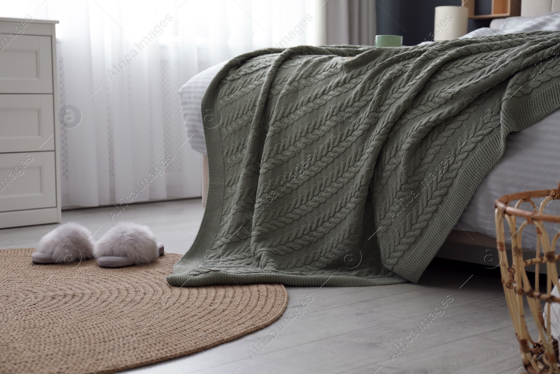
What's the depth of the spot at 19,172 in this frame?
It's 370.9 centimeters away.
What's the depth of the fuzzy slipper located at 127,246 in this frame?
It's 310.9 centimeters away.
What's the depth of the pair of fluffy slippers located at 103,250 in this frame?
It's 313.6 centimeters away.
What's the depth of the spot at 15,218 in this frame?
It's 374.1 centimeters away.
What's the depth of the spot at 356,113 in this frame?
It's 300.4 centimeters away.
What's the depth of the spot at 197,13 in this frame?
It's 451.5 centimeters away.
